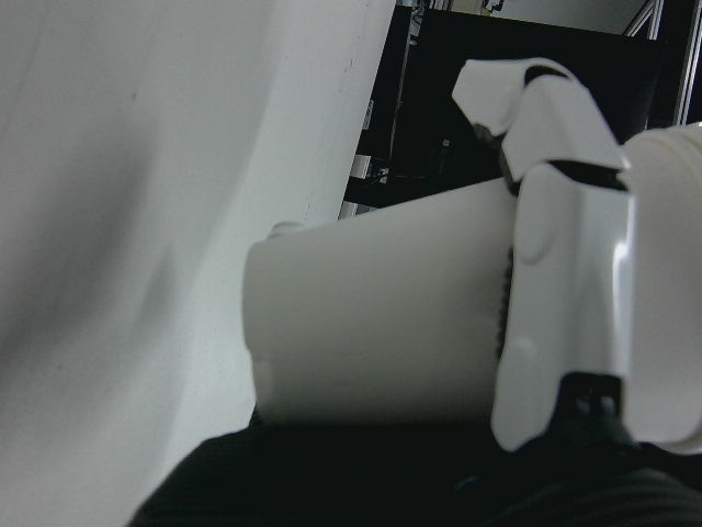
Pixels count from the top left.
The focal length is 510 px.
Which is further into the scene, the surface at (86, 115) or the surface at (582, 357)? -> My answer is the surface at (86, 115).
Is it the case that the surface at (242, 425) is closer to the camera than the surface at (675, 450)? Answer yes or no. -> no
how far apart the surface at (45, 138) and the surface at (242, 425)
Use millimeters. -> They're about 270 mm apart.
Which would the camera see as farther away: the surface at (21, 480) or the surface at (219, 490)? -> I think the surface at (21, 480).
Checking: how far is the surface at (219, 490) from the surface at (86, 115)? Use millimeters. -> About 97 mm apart.
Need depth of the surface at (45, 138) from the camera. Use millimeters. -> The depth is 117 mm.
